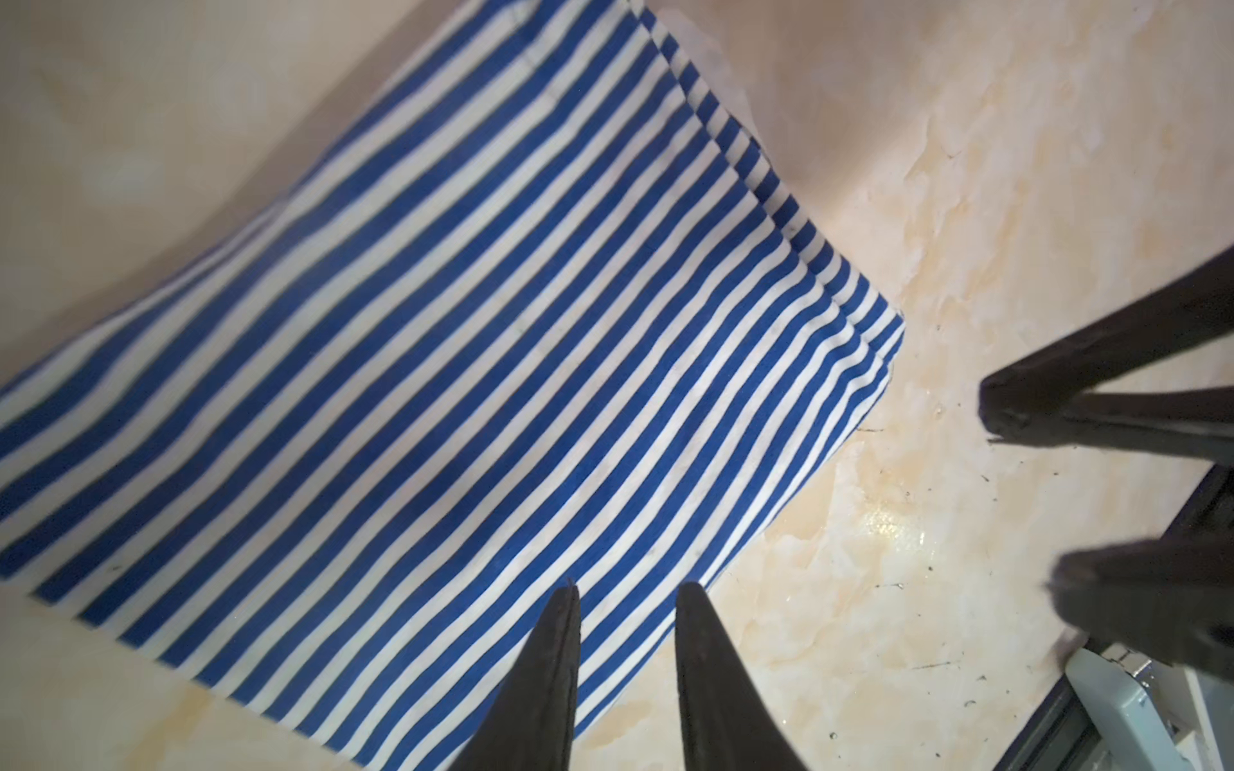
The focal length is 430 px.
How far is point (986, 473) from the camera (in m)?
0.21
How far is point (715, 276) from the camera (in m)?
0.16
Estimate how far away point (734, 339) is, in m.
0.16
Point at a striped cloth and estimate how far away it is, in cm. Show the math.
Pixel: (520, 362)
Endpoints: (166, 664), (767, 164)
Span in pixels = sqrt((767 - 166)**2 + (664 - 164)**2) = 782 px
True span ~ 24.4 cm
Distance from the camera = focal length * true span / span in pixels = 430 * 24.4 / 782 = 13.4 cm
